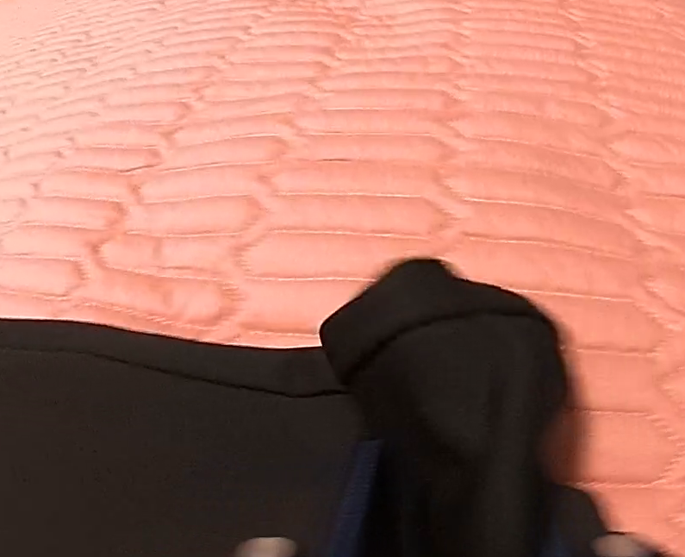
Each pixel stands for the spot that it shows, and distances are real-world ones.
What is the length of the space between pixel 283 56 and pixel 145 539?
24.1 centimetres

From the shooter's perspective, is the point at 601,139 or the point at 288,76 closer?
the point at 601,139

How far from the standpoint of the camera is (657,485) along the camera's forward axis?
10.2 cm

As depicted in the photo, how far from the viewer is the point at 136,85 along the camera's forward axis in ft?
0.938

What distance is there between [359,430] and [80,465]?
0.264ft

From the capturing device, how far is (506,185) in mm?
176

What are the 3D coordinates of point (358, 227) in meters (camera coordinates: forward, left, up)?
(0.173, -0.005, 0.017)

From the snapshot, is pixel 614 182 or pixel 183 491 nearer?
pixel 183 491

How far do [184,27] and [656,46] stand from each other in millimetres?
307

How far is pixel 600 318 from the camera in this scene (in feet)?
0.445

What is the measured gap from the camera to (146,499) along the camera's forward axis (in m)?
0.122

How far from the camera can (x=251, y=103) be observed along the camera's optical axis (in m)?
0.241

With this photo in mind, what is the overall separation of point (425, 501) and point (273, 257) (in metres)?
0.093

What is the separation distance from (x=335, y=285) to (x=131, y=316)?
6.8 centimetres

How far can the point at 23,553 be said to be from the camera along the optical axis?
0.375 ft

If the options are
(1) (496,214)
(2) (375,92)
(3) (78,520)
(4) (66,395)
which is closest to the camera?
(3) (78,520)

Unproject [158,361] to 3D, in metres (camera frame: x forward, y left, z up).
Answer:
(0.146, 0.054, -0.023)

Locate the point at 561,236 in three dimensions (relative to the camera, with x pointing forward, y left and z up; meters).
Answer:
(0.158, -0.069, 0.014)

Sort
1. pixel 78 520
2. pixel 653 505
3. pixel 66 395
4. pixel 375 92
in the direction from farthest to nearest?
pixel 375 92 > pixel 66 395 > pixel 78 520 > pixel 653 505

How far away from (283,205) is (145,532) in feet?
0.379

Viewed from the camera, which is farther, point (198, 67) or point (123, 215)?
point (198, 67)

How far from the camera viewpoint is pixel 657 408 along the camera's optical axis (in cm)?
11.5

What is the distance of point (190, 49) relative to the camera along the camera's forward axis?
1.002ft
